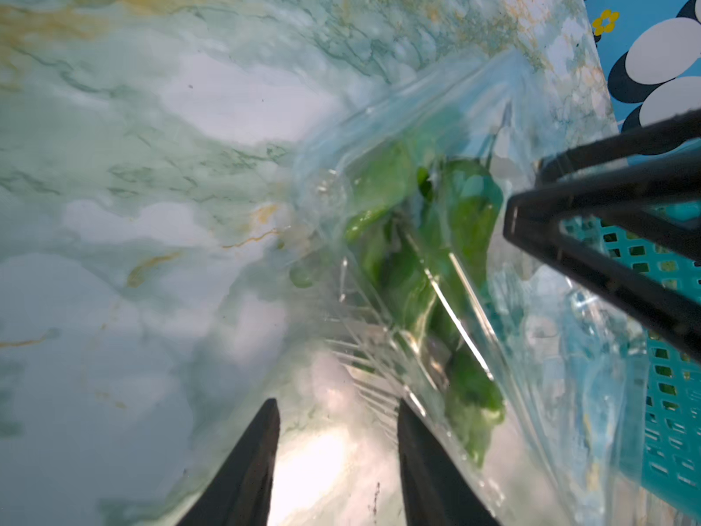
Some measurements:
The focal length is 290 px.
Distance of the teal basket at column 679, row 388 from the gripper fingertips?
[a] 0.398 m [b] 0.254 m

b

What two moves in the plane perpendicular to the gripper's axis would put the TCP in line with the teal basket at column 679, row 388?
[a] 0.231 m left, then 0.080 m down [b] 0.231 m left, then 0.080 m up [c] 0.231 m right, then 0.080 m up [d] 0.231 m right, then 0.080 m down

d

